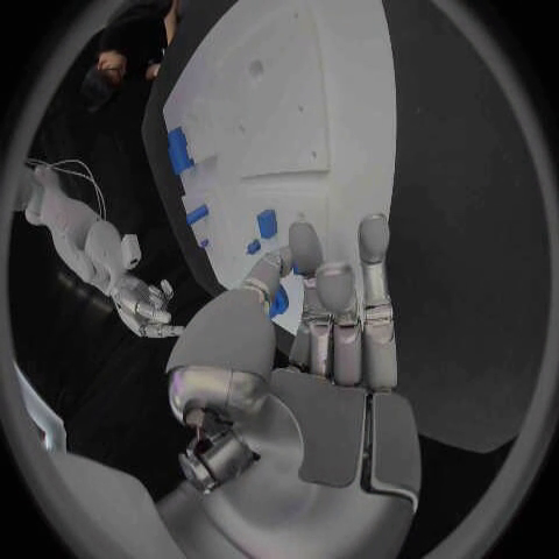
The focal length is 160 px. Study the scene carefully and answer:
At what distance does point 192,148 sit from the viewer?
186 mm

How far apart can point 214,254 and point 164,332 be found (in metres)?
0.176

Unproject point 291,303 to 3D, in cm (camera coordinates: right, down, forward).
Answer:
(1.6, 3.0, 24.3)

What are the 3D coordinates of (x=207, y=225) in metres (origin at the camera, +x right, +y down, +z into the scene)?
(-0.139, -0.081, 0.276)

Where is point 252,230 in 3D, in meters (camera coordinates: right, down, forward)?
(-0.039, -0.052, 0.207)

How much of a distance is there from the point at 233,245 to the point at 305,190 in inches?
6.50

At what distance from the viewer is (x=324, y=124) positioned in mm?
92

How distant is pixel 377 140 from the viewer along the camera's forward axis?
8.1 cm

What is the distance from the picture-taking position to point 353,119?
83 millimetres

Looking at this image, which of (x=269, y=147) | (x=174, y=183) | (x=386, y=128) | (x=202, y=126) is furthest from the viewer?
(x=174, y=183)

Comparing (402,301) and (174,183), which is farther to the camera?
(174,183)

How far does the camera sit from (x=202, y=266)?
1.517 ft

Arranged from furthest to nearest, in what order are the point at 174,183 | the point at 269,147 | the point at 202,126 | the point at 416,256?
the point at 174,183 → the point at 202,126 → the point at 269,147 → the point at 416,256

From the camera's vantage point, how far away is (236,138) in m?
0.144

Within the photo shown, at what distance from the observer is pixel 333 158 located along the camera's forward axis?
10.7 cm

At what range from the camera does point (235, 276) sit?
1.065 ft

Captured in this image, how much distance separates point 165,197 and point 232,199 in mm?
398

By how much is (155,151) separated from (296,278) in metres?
0.505

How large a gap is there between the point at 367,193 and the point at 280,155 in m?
0.079

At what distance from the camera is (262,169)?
14.4 centimetres

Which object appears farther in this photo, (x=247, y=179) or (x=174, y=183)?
(x=174, y=183)

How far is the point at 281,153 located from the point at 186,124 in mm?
173
